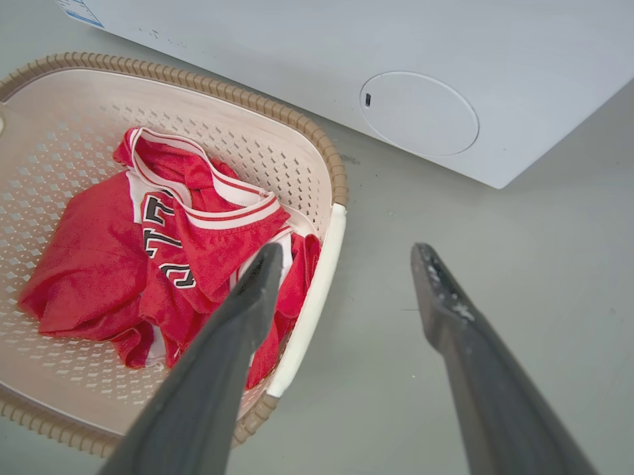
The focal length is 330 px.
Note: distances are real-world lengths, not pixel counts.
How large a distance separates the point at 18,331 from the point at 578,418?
1.745 ft

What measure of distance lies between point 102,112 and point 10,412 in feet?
0.864

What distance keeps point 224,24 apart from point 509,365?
39.9 centimetres

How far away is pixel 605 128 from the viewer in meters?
0.412

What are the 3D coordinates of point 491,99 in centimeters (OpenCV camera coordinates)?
(14.8, -11.9, 26.5)

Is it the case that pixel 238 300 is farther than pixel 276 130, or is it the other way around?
pixel 276 130

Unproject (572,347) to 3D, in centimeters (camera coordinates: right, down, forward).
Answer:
(27.5, 11.9, 32.8)

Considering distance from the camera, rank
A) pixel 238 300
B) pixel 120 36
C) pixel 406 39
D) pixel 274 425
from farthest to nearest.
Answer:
pixel 120 36
pixel 274 425
pixel 406 39
pixel 238 300

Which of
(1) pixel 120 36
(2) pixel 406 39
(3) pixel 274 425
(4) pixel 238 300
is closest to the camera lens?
(4) pixel 238 300

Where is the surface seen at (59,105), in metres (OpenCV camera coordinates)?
(-0.244, -0.125, 0.315)

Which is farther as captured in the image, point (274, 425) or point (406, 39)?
point (274, 425)

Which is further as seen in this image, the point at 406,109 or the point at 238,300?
the point at 406,109

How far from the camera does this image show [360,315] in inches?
13.82

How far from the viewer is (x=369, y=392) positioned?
0.326 meters

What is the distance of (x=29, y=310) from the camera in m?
0.306

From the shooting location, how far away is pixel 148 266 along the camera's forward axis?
0.312 metres

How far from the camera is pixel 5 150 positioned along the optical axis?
11.84 inches

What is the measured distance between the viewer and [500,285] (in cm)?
35.4

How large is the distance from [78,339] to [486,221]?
441 millimetres

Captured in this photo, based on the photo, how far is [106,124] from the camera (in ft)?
1.115

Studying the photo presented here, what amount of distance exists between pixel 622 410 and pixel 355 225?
1.121 feet

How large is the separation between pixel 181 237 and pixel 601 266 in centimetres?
46.4

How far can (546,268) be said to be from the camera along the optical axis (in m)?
0.357
